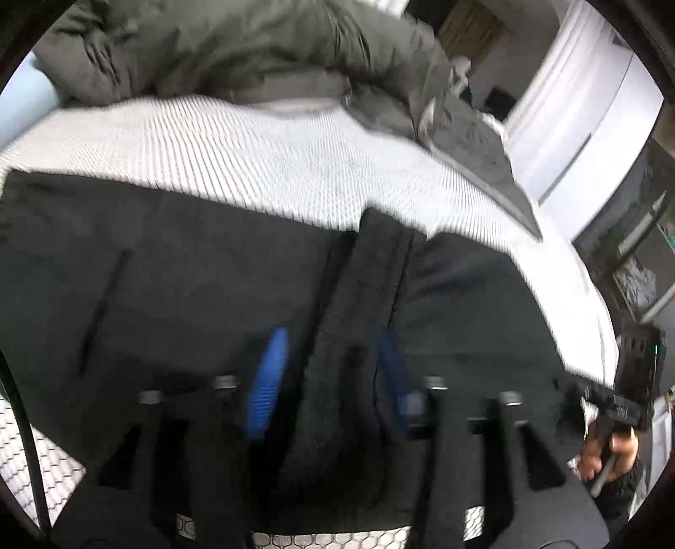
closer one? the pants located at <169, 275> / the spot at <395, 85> The pants located at <169, 275>
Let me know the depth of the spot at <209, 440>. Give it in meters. About 0.048 m
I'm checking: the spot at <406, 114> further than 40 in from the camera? No
